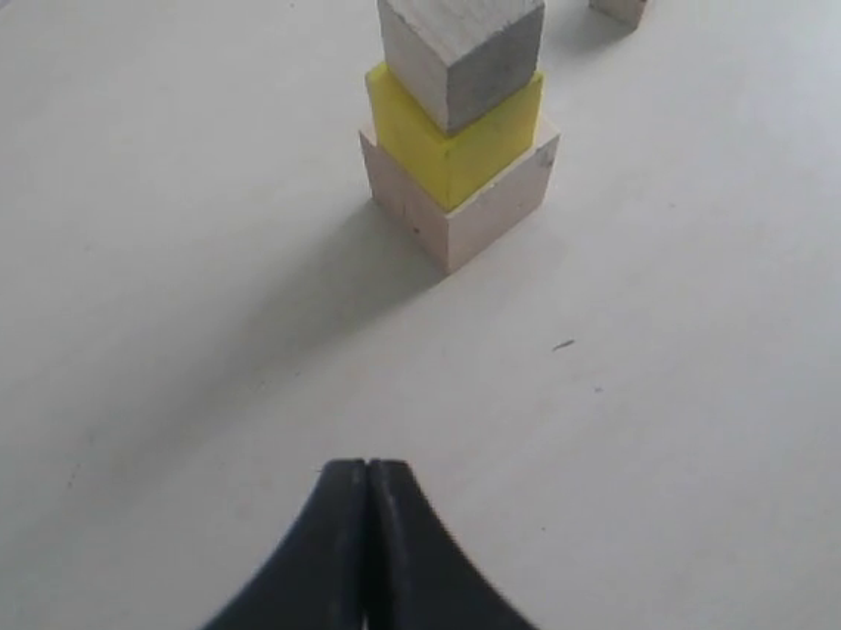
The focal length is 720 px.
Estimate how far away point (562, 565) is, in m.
0.40
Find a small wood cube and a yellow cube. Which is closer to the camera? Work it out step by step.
Small wood cube: at (455, 235), depth ~ 41.0 cm
Yellow cube: at (452, 168), depth ~ 34.6 cm
Depths: 34.6 < 41.0
Closer: yellow cube
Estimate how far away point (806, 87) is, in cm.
47.1
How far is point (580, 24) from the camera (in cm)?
50.5
